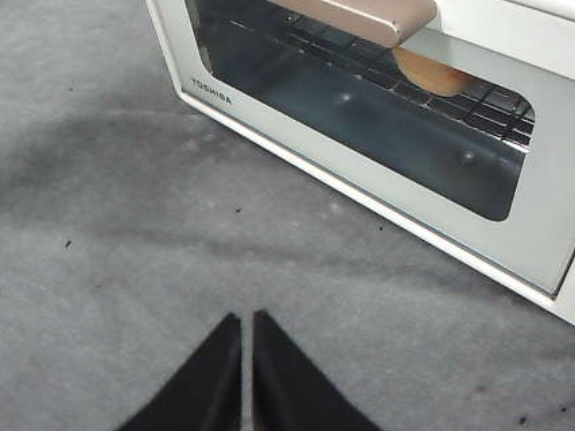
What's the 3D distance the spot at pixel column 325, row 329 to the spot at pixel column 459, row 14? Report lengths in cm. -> 20.1 centimetres
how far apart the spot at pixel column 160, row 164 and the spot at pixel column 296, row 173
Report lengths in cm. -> 10.6 centimetres
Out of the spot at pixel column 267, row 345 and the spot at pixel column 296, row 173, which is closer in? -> the spot at pixel column 267, row 345
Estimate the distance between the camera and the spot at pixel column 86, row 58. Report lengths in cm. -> 55.2 centimetres
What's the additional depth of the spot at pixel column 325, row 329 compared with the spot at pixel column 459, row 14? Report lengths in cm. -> 13.1 centimetres
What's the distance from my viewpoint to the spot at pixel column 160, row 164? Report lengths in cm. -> 46.2 centimetres
